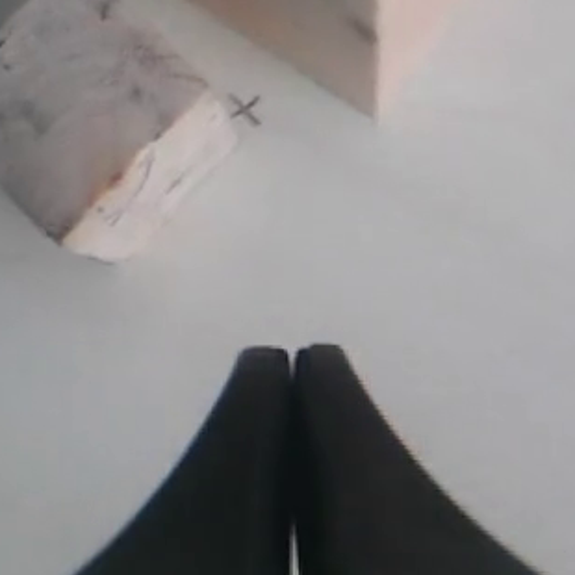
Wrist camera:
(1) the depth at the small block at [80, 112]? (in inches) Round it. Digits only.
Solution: 7
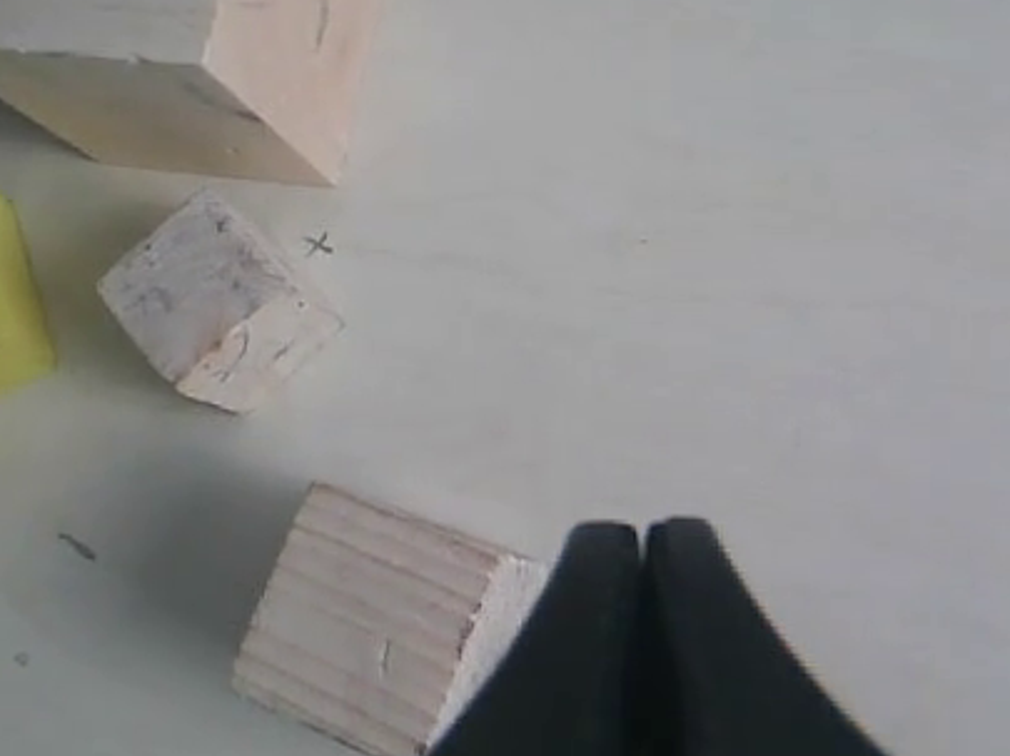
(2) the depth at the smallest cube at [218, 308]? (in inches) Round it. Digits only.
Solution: 12
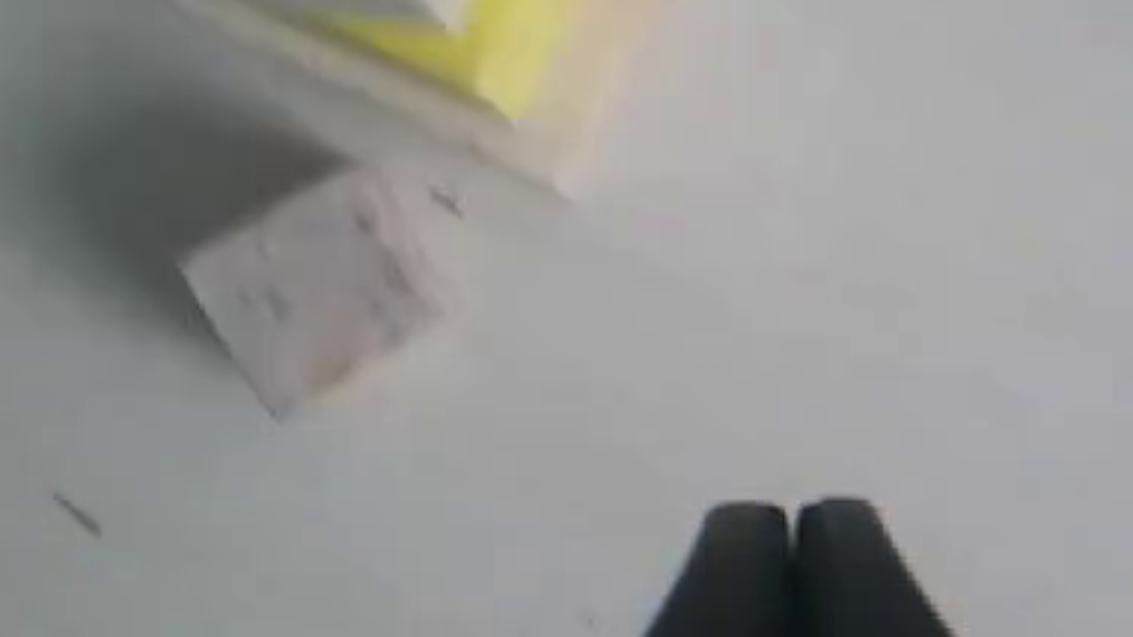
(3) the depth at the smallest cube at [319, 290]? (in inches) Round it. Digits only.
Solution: 12
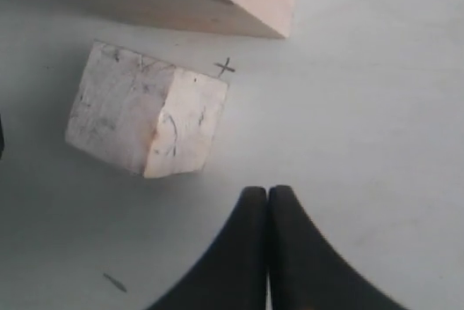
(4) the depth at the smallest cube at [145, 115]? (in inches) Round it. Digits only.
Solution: 6
